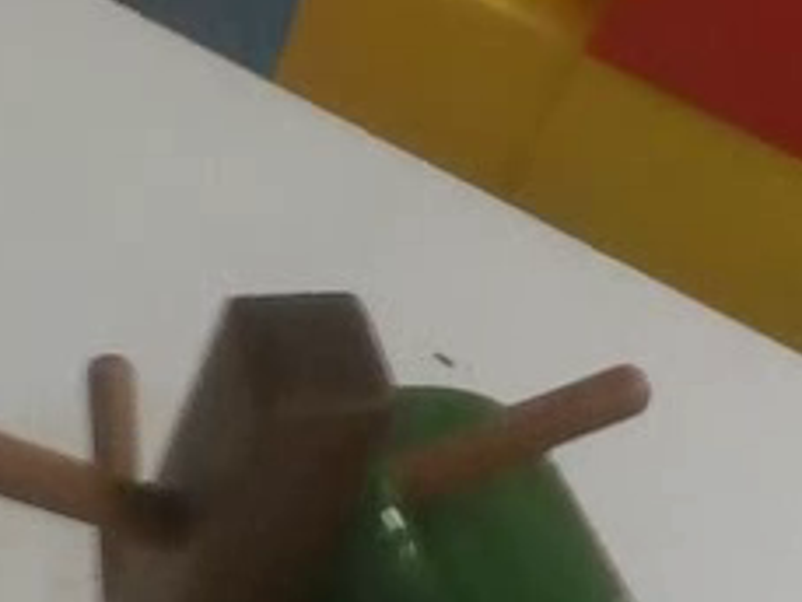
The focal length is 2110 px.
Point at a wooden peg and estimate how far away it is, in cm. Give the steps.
Location: (523, 432)
Edges: (397, 488), (647, 378)
Size in pixels = √((647 − 397)² + (488 − 378)²) = 273 px
True size ≈ 4.5 cm
Depth = focal length × true size ÷ size in pixels = 2110 × 4.5 ÷ 273 = 34.8 cm
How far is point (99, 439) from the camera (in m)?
0.413
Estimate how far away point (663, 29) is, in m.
1.062
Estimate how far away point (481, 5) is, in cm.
109.5
